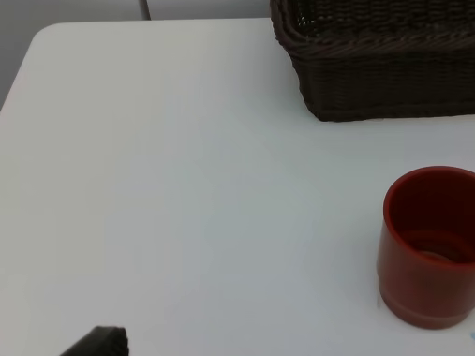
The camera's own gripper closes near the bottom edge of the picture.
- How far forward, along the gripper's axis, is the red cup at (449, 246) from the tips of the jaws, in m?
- around 0.291 m
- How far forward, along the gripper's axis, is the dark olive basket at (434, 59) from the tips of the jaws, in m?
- around 0.402 m
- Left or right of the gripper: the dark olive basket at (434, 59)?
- right
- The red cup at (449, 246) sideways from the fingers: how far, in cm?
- right: 12.3 cm
